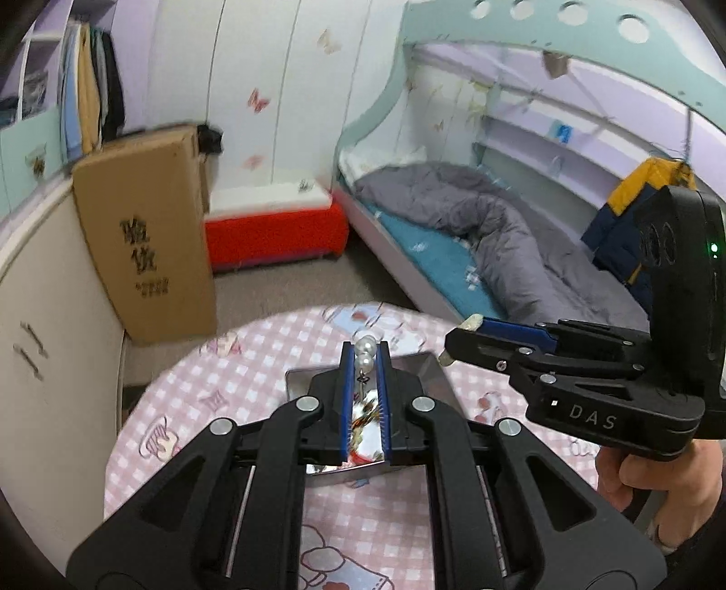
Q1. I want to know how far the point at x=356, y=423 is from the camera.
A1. 25.1 centimetres

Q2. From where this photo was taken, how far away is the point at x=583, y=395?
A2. 6.7 centimetres

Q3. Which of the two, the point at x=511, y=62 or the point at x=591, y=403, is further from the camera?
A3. The point at x=511, y=62

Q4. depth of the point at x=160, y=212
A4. 70.6 centimetres

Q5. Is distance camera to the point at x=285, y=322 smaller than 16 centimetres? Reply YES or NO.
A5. NO

